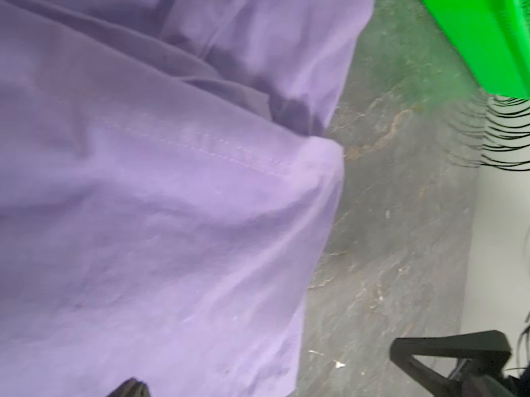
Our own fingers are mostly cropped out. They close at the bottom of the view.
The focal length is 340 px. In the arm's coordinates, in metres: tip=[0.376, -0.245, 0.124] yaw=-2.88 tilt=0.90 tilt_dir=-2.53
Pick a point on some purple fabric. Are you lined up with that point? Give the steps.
Purple fabric: pixel (101, 195)
Spot straight below the gripper: (171, 307)
Gap right in the picture ~ -0.017 m
Gap up in the picture ~ 0.045 m
Picture right, in the arm's axes = (cos(yaw), sin(yaw)) = (cos(-2.88), sin(-2.88)) = (-0.966, -0.259)
Picture up, in the arm's axes = (-sin(yaw), cos(yaw)) = (0.259, -0.966)
Move = gap right * picture right + gap up * picture up = -0.017 * (-0.966, -0.259) + 0.045 * (0.259, -0.966) = (0.028, -0.039) m
Goal = tip + move = (0.376, -0.245) + (0.028, -0.039) = (0.404, -0.284) m
Length of the move = sqrt(0.028**2 + (-0.039)**2) = 0.048 m
Lined up (within 0.02 m)? 0.048 >= 0.02, so no
